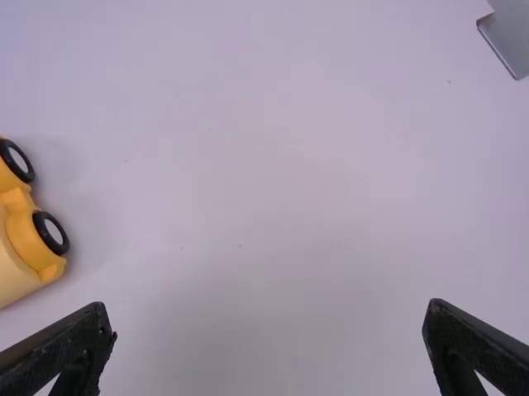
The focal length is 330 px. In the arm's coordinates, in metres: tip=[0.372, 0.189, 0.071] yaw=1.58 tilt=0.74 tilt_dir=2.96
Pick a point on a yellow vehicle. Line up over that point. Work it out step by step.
Yellow vehicle: at (34, 239)
Where the gripper would land: (239, 305)
Error right in the image ≈ -0.105 m
Error up in the image ≈ 0.033 m
Image right, in the arm's axes = (cos(yaw), sin(yaw)) = (cos(1.58), sin(1.58)) = (-0.009, 1.000)
Image up, in the arm's axes = (-sin(yaw), cos(yaw)) = (-1.000, -0.009)
Move = error right × image right + error up × image up = -0.105 × (-0.009, 1.000) + 0.033 × (-1.000, -0.009) = (-0.032, -0.105) m
New position = tip + move = (0.372, 0.189) + (-0.032, -0.105) = (0.340, 0.084) m
Length of the move = √((-0.032)² + (-0.105)²) = 0.110 m
Lined up before moving (within 0.02 m)? 0.110 ≥ 0.02, so no
